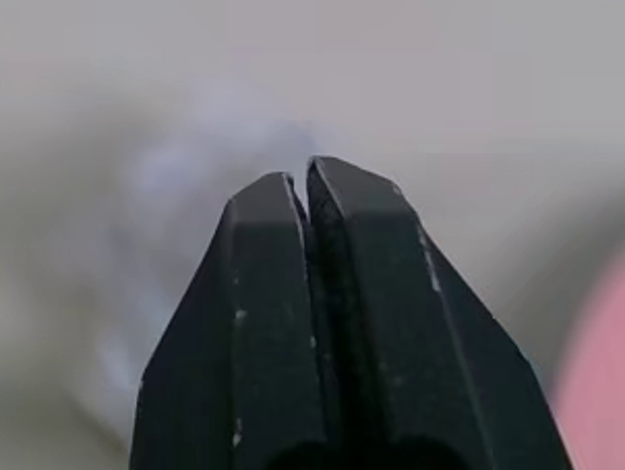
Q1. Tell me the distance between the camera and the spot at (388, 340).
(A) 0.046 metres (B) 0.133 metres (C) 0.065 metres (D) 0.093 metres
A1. (C) 0.065 metres

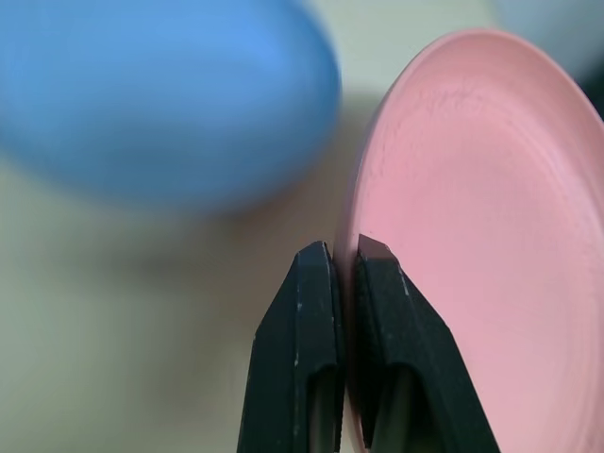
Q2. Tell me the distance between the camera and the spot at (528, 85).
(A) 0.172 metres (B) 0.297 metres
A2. (A) 0.172 metres

